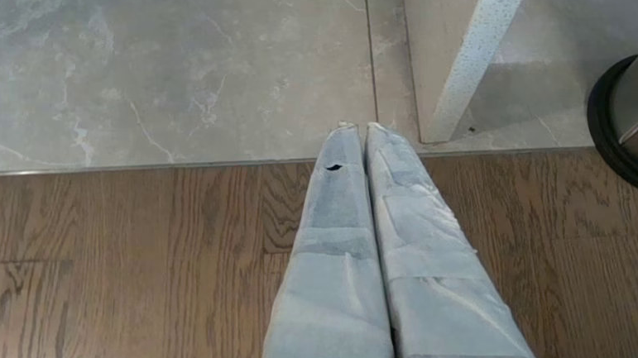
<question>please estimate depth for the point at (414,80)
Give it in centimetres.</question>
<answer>83.7 centimetres.</answer>
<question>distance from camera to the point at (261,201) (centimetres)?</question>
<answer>78.2 centimetres.</answer>
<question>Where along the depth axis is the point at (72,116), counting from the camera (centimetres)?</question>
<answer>83.0 centimetres.</answer>
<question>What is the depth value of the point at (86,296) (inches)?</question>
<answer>29.0 inches.</answer>
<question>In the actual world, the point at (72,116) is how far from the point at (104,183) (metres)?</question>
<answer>0.132 metres.</answer>
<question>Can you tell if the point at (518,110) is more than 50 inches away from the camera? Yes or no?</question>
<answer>No.</answer>
